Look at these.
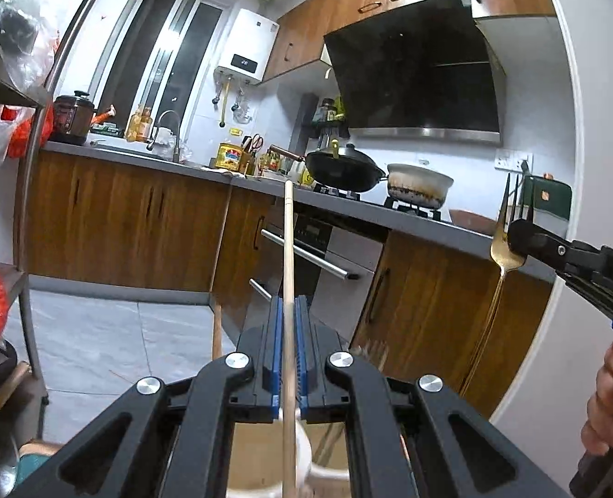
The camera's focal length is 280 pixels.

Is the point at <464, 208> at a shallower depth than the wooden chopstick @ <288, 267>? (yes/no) no
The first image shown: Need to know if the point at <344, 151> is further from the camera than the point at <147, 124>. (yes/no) no
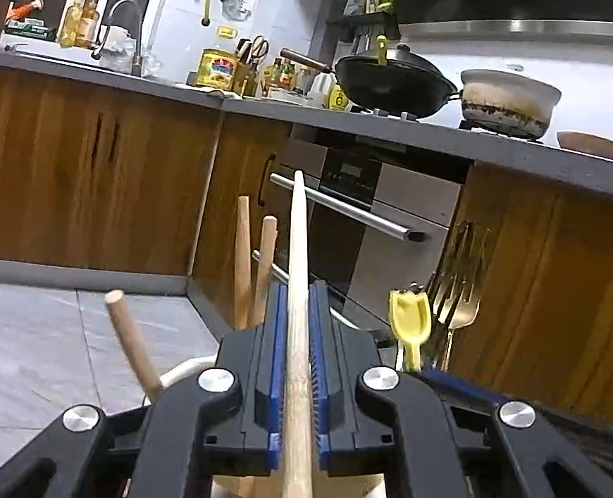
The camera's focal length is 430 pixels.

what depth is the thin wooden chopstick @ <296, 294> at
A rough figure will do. It's about 13 cm away.
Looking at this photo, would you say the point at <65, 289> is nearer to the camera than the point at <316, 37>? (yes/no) yes
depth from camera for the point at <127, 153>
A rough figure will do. It's roughly 135 cm from the lens.
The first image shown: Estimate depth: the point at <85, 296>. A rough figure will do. Depth: 116 cm.
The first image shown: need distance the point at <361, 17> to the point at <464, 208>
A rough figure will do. That's roughly 103 cm.
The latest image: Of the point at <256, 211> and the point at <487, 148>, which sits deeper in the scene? The point at <256, 211> is farther.
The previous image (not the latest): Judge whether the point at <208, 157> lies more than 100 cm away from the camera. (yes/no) yes
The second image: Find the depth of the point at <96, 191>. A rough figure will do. 134 cm.
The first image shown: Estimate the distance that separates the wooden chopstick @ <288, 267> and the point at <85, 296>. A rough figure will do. My estimate is 157 cm.
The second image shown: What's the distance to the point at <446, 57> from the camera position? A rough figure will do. The depth is 136 cm.
